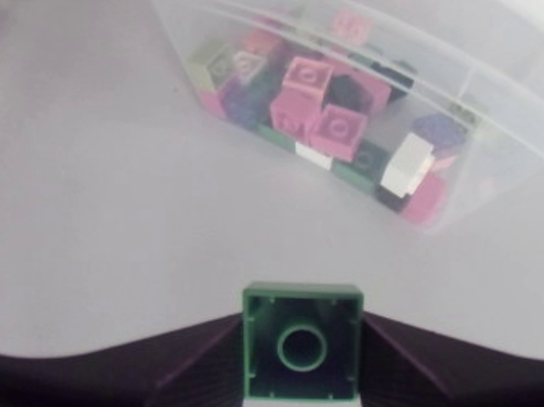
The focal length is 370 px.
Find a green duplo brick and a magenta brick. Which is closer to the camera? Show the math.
Green duplo brick: at (301, 317), depth ≈ 9.2 cm
Magenta brick: at (338, 133), depth ≈ 22.7 cm
Depths: 9.2 < 22.7
Closer to the camera: green duplo brick
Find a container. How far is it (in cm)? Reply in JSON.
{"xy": [406, 62], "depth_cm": 12.3}
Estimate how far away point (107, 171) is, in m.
0.291
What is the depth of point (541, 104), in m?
0.109
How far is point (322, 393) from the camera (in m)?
0.092
